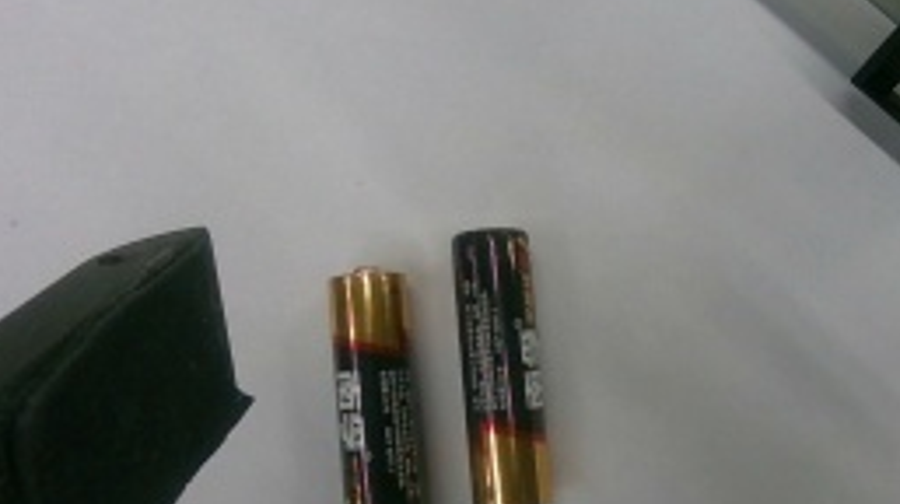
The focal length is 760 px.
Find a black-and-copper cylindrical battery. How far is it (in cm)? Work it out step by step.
Pixel: (372, 383)
Endpoints: (337, 414), (418, 407)
Apparent size = √((418 - 337)² + (414 - 407)²) = 81 px
Actual size ≈ 1.4 cm
Depth = focal length × actual size / apparent size = 760 × 1.4 / 81 = 13.1 cm
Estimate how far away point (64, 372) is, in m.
0.061
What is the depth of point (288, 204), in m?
0.151
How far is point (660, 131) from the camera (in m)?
0.146
